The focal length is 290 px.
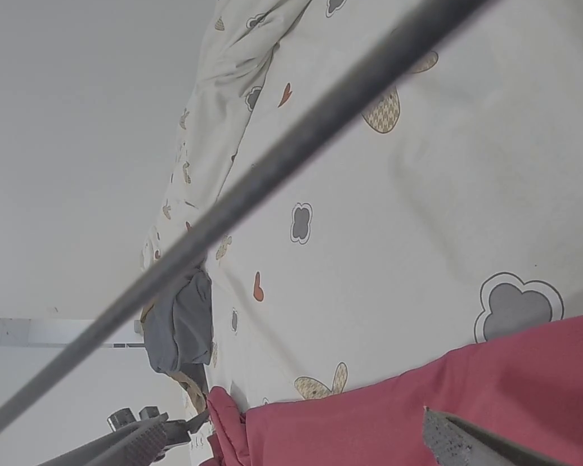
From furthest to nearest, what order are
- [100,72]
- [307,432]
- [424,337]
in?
1. [100,72]
2. [307,432]
3. [424,337]

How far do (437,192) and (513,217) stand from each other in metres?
0.050

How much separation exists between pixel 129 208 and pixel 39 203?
0.452 m

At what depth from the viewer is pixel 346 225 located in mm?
243

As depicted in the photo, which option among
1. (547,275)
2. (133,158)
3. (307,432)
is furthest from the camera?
(133,158)

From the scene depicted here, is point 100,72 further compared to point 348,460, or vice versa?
point 100,72

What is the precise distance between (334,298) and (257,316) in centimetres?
18.6

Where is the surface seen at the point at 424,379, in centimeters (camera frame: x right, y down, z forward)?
(7.2, 7.7, 13.5)

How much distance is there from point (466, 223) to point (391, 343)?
0.093 meters

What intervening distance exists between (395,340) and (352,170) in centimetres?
14.0

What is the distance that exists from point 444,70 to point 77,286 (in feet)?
7.090

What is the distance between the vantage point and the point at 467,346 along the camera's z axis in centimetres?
12.1

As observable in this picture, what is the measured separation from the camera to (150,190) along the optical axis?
1256mm

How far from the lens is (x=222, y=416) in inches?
15.27

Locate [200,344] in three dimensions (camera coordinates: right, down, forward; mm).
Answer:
(-219, 258, 639)

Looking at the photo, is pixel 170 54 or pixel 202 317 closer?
pixel 202 317

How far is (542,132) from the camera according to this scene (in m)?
0.110

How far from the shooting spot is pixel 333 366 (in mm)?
234

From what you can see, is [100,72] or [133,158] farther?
[133,158]

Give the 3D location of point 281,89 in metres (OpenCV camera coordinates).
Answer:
(-0.014, -0.206, 0.405)

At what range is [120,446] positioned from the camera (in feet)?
0.195

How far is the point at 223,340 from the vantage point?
552 millimetres

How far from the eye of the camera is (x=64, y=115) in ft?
2.943
